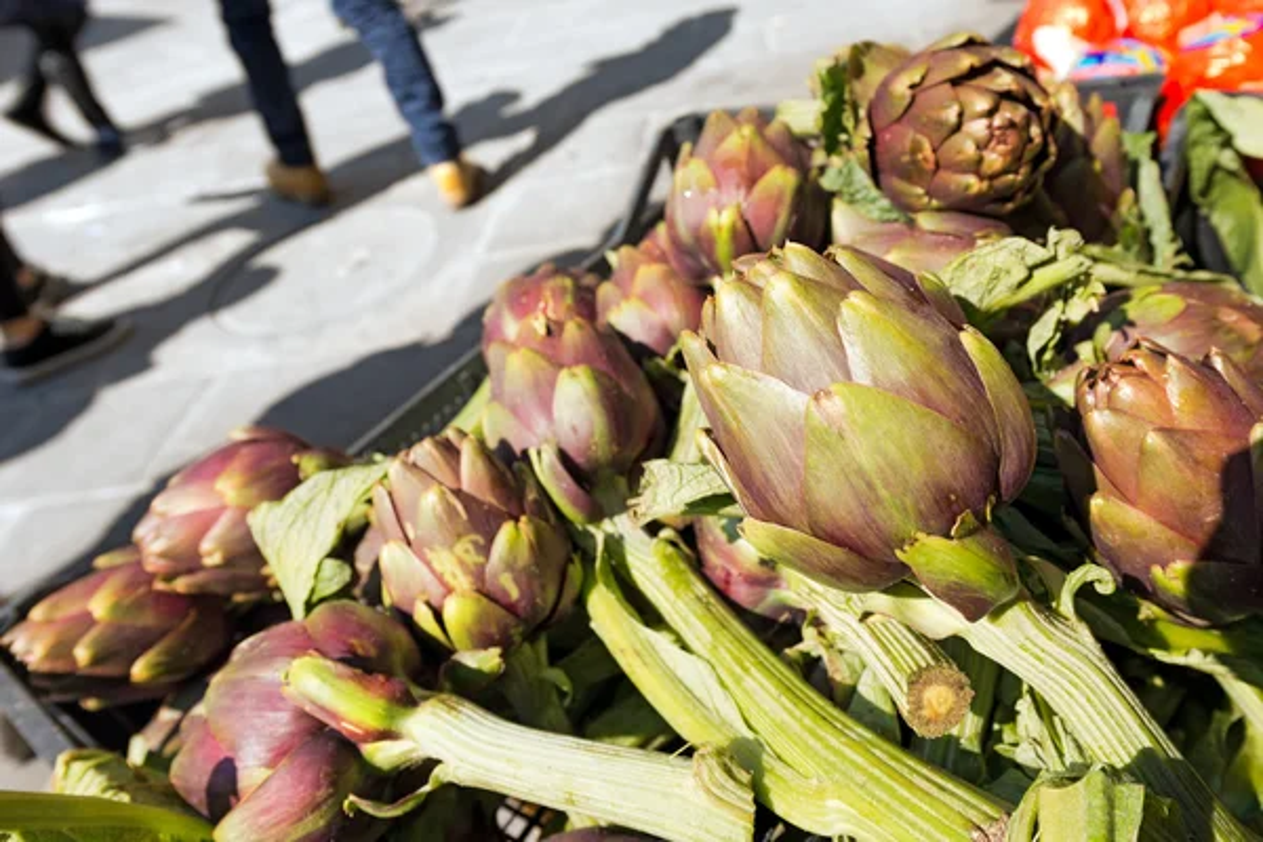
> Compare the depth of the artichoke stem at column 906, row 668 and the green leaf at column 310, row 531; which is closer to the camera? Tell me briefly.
The artichoke stem, it seems.
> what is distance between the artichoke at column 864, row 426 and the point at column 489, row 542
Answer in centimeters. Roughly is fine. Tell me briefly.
Somewhere around 15 centimetres.
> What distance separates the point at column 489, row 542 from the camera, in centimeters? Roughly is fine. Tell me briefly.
Looks like 50 centimetres.
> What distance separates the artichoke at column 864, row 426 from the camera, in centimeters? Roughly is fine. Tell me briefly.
The artichoke at column 864, row 426 sits about 40 centimetres away.
